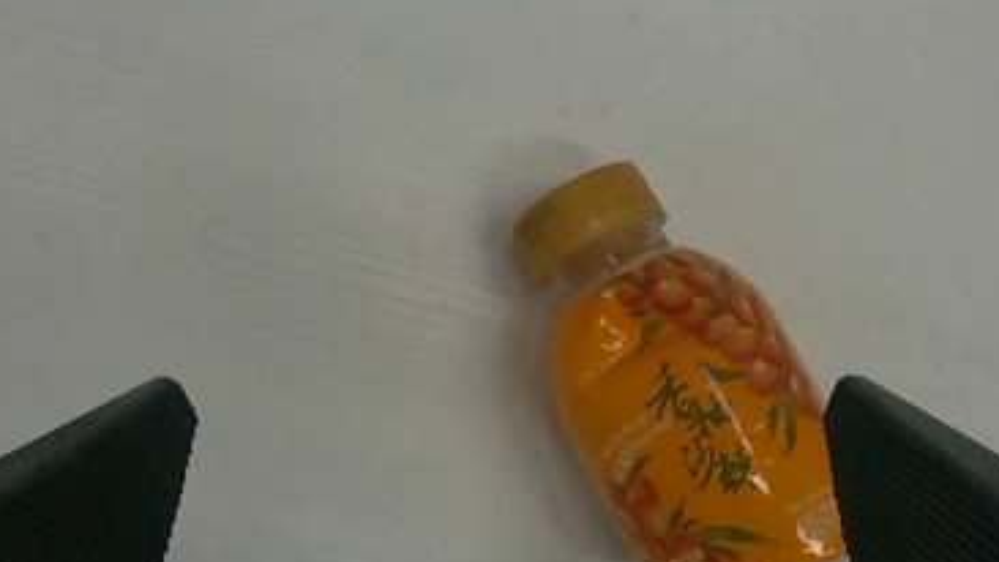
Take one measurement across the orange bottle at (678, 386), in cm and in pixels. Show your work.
Physical size: about 6.1 cm
Edges: (574, 446), (783, 328)
Size in the image = sqrt((783 - 574)^2 + (446 - 328)^2) = 240 px
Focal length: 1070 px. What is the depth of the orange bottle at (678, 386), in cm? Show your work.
Distance from the camera = focal length * physical size / size in the image = 1070 * 6.1 / 240 = 27.2 cm
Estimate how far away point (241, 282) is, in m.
0.285
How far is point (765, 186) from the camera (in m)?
0.335
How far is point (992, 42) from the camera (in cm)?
36.6
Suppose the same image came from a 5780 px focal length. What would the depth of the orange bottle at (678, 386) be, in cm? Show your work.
Distance from the camera = focal length * physical size / size in the image = 5780 * 6.1 / 240 = 146.9 cm
